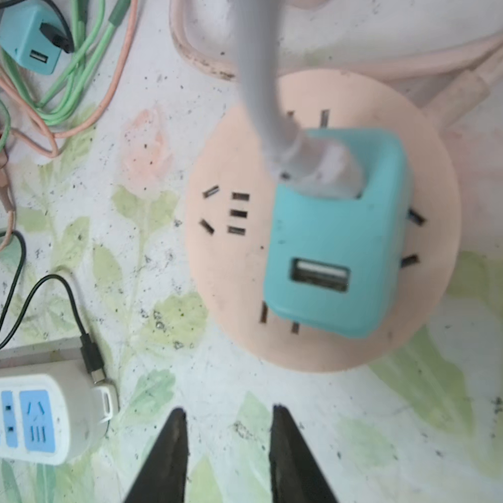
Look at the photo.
Operator: Which side edge, left or right, could the blue plug near <25, 43> reach with the shorter sideways trip? Format: JSON
Robot: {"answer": "left"}
Operator: Putting the teal charger near <333, 269> and the blue plug near <25, 43> in a lunchbox without changing their sideways order in the image, on which side does the blue plug near <25, 43> end up: right or left? Format: JSON
Robot: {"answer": "left"}
Operator: With equal real widths, which would appear narrower in the image: the teal charger near <333, 269> or the blue plug near <25, 43>? Format: JSON
Robot: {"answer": "the blue plug"}
Operator: If the robot must leave behind whichever item appears nearer the top of the photo, which of the teal charger near <333, 269> or the blue plug near <25, 43> does it take? Format: JSON
Robot: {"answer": "the teal charger"}
